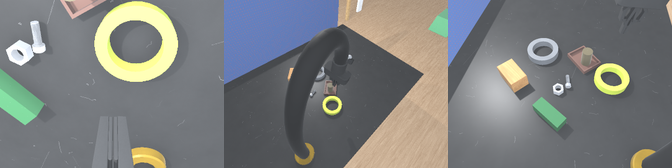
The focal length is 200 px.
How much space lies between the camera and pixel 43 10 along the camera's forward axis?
0.912 feet

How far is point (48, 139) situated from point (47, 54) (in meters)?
0.21

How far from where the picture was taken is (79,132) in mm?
416

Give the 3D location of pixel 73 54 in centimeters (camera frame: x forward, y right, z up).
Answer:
(31.3, -6.0, 4.6)

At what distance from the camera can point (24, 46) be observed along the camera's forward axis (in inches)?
11.95

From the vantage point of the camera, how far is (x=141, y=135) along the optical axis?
39.6cm

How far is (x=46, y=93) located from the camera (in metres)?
0.37

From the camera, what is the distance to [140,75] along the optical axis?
289mm

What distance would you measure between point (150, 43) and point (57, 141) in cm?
29.7

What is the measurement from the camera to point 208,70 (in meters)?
0.30

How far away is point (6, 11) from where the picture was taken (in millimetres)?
287

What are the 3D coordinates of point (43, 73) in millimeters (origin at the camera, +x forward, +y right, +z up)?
(343, -117, 17)

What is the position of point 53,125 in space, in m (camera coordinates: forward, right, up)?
(0.414, -0.120, -0.083)

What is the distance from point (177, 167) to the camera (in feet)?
1.43
